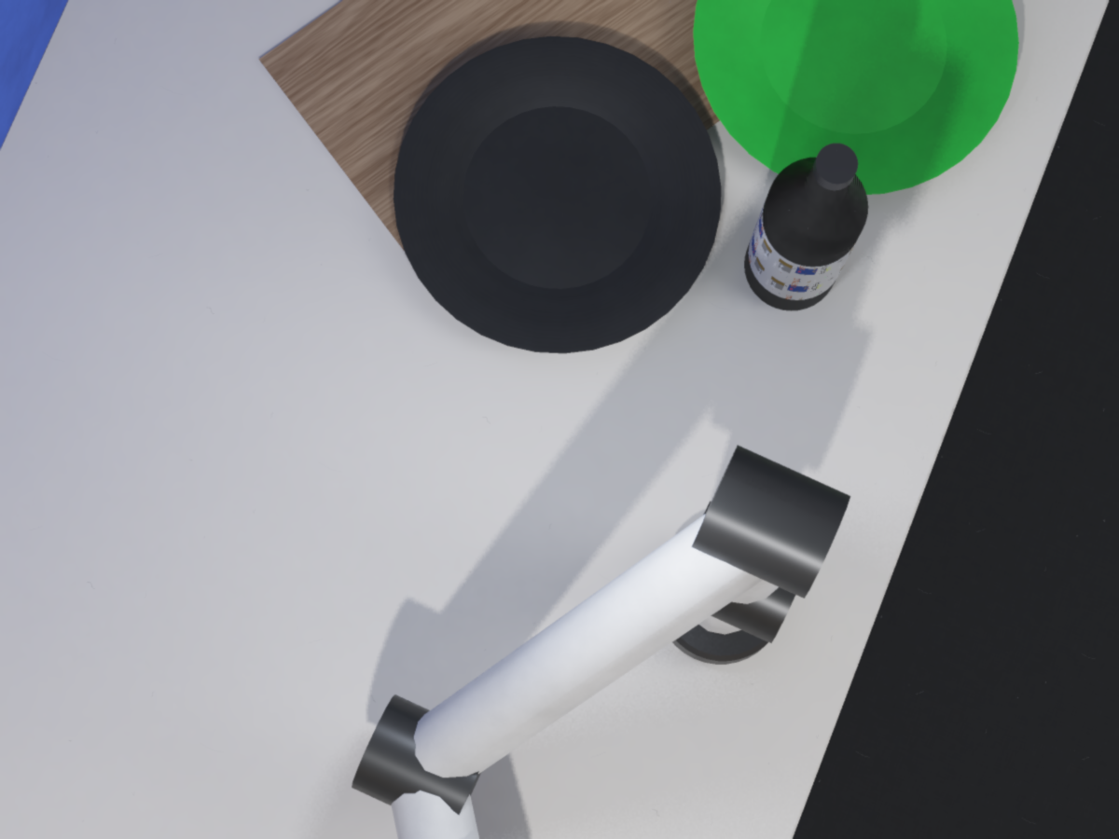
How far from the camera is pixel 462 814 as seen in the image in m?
2.02

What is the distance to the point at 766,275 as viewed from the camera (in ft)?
7.00

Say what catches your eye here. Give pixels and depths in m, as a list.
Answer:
- bottle (807, 229): 1.999 m

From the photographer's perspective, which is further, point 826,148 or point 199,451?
point 199,451

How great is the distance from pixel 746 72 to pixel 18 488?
26.70 inches

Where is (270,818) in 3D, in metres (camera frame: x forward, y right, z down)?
(2.120, -0.225, 0.311)

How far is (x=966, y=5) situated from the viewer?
7.357ft

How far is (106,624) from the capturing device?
2.14 m

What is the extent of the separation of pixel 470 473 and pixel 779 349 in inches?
10.59

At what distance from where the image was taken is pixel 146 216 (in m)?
2.21

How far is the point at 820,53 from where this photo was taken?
2.24 meters

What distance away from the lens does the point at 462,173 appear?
2211 millimetres

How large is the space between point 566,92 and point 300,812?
0.62 m

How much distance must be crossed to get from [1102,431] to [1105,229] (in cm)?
23.8

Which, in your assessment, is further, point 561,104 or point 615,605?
point 561,104

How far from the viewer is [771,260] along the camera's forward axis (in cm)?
208.8

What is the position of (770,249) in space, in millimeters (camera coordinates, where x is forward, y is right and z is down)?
(2068, 161, -129)

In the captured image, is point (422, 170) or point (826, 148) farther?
point (422, 170)
